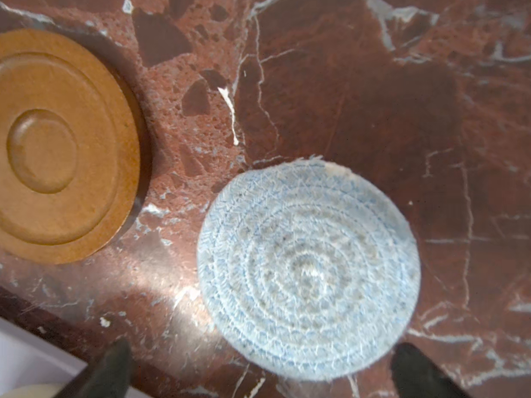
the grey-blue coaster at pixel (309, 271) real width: 106 mm
